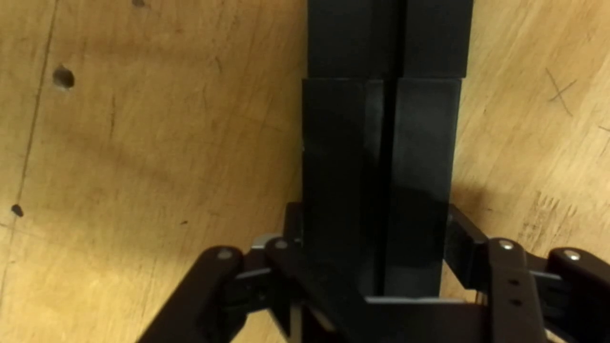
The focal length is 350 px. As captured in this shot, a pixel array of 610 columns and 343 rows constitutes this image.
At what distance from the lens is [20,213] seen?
17.2 cm

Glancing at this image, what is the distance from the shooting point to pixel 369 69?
13.5cm

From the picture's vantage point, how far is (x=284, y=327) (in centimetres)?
11.2

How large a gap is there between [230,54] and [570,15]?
0.146 metres

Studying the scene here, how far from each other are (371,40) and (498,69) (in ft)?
0.206

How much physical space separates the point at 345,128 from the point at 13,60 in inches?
5.93

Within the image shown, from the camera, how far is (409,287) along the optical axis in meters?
0.153

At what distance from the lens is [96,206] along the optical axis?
170 millimetres

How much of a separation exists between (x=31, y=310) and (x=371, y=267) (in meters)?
0.178

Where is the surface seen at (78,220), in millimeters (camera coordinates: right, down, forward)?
(-112, 23, 172)

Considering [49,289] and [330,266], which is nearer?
[330,266]

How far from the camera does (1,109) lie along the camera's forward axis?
161 millimetres

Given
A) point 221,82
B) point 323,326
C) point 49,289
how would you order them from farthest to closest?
point 49,289
point 221,82
point 323,326

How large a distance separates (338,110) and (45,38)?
0.435ft

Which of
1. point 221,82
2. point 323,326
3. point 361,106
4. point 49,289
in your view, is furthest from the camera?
point 49,289

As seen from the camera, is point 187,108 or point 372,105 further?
point 187,108

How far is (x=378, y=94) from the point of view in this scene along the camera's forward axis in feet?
0.453

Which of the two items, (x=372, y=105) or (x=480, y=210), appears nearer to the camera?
(x=372, y=105)

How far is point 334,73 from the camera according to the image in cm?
13.6

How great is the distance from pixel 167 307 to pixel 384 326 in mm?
55

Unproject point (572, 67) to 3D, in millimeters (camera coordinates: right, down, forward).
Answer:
(116, -46, 153)

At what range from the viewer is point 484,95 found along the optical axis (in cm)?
15.6

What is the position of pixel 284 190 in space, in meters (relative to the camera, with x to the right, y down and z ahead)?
(-0.011, 0.008, 0.168)
